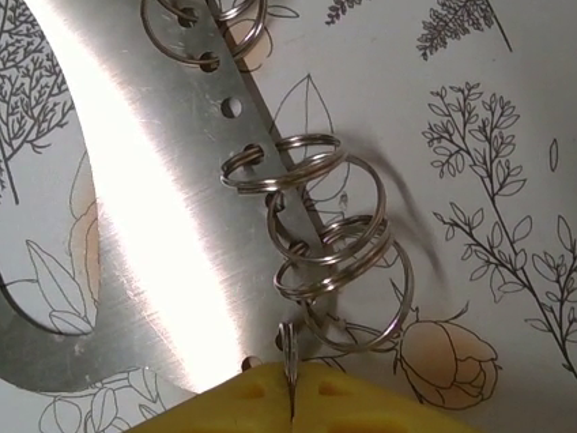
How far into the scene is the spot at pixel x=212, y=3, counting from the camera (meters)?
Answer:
I'd say 0.104 m.
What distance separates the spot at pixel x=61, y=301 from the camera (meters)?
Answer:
I'd estimate 0.110 m.
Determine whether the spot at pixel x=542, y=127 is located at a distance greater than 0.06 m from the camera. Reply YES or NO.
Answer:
YES
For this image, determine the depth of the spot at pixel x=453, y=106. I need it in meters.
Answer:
About 0.100 m.
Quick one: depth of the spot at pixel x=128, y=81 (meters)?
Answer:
The depth is 0.107 m.
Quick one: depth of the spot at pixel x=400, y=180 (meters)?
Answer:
Around 0.102 m.
